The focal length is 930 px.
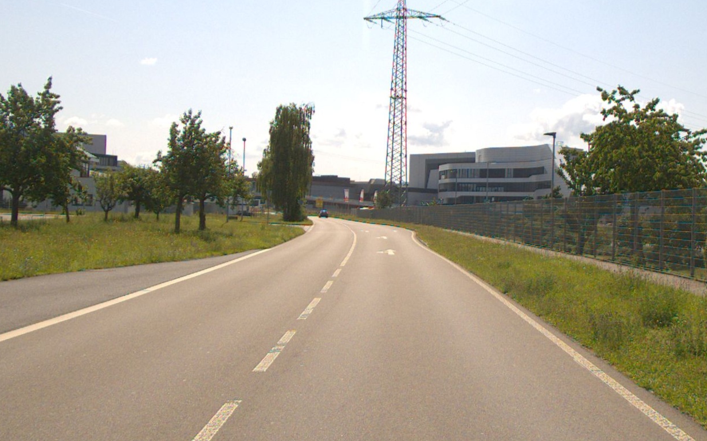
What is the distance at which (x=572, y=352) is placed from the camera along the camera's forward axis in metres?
10.2

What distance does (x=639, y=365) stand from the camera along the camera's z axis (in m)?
9.09

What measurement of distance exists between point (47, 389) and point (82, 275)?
14.7 metres

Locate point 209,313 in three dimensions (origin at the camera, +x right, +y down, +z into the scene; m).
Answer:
(-2.20, 1.36, 14.44)

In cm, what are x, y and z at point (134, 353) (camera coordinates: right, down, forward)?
(-238, 138, 1031)

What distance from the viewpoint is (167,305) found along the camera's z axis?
15.5 meters

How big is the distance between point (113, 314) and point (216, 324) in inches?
84.4

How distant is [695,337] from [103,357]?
250 inches

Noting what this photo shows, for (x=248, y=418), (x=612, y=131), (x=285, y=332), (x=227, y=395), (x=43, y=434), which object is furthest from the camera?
(x=612, y=131)

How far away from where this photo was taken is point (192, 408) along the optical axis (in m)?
7.40

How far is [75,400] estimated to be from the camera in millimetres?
7775

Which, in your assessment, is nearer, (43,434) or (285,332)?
(43,434)

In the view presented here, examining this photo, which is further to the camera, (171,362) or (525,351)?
(525,351)

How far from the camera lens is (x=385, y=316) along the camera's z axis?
13971 mm

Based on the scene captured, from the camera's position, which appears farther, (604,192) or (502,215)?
(502,215)

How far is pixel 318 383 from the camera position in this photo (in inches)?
331

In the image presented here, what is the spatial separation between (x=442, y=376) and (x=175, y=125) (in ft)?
128

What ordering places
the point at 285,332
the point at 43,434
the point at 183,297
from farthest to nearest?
the point at 183,297, the point at 285,332, the point at 43,434

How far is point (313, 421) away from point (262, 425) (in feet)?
1.25

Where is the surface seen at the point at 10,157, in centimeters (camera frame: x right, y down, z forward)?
(-1460, -257, 4074)

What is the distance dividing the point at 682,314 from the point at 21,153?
112 ft

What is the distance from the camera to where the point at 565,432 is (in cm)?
641

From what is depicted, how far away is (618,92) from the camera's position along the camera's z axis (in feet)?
120
